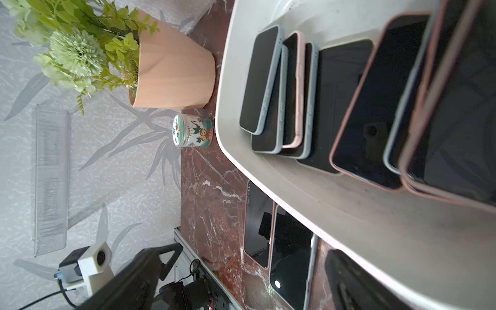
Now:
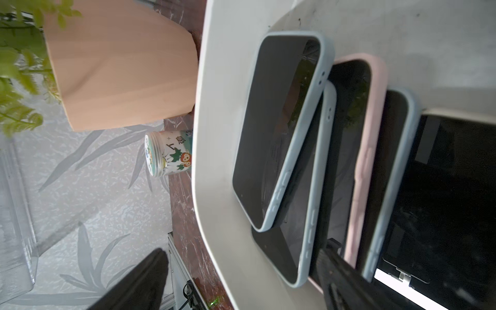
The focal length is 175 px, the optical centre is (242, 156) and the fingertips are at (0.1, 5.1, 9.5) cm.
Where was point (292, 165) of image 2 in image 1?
[271, 85]
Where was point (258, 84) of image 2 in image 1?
[254, 57]
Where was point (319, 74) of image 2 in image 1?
[279, 39]
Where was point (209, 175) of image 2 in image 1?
[226, 115]
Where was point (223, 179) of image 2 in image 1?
[234, 120]
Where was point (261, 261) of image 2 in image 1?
[258, 159]
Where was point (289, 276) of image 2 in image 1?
[272, 147]
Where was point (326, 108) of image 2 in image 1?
[283, 54]
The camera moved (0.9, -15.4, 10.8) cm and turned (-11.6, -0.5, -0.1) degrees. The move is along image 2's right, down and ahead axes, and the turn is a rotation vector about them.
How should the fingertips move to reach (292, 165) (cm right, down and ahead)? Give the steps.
Same point in image 1: (271, 85)
Lens distortion: small, but non-square pixels can throw off triangulation
Depth: about 12.7 cm
Right of the camera = (x - centre x) * depth / focal length = (292 - 242) * 12.7 / 175 = 3.6 cm
Down from the camera = (y - centre y) * depth / focal length = (165 - 156) * 12.7 / 175 = 0.7 cm
Offset = (right, down, depth) - fingertips = (3.6, 0.7, 12.7) - (0.1, 5.1, 9.5) = (3.5, -4.4, 3.2) cm
Would the fingertips close on that exact spot? no
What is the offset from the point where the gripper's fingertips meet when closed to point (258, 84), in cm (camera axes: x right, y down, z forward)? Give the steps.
Same point in image 1: (254, 57)
Lens distortion: small, but non-square pixels can throw off triangulation
Depth: about 15.3 cm
Right of the camera: about 1.4 cm
Down from the camera: about -5.8 cm
Offset = (right, down, depth) - fingertips = (1.4, -5.8, 15.3) - (0.1, 5.1, 9.5) = (1.3, -10.9, 5.8) cm
Would the fingertips close on that exact spot? no
